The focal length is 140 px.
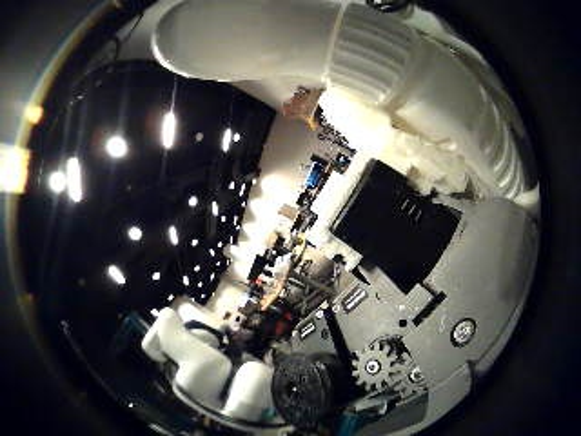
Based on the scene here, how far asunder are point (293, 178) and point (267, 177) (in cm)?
134.3

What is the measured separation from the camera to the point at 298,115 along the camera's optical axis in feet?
5.582

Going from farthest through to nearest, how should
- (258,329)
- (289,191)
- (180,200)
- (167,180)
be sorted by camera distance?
1. (289,191)
2. (180,200)
3. (167,180)
4. (258,329)

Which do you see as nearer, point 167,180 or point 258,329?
point 258,329

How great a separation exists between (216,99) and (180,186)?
2715mm

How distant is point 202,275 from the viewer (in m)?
6.223

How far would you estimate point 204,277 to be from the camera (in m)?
6.416

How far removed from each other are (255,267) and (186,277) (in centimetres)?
511.8

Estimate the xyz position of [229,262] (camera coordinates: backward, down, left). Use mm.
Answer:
(-8416, 3127, 3924)

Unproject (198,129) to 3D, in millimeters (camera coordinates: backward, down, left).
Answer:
(-2971, -2365, 2493)

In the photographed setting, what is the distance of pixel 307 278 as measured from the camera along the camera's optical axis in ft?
5.677

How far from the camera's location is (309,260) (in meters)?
3.734

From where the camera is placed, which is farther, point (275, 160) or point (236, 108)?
point (275, 160)

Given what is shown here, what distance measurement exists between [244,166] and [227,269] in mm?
6825

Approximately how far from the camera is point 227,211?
6399 mm

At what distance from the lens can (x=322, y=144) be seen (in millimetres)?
5423

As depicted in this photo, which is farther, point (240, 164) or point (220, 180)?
point (240, 164)

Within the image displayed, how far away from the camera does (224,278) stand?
25.844ft

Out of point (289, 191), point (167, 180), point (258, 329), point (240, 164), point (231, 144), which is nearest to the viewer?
point (258, 329)

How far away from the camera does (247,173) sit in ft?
20.838

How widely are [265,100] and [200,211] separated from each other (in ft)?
15.407

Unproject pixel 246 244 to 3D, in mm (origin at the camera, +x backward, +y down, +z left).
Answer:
(-8119, 1778, 2626)

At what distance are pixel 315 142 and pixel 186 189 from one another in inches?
207.46
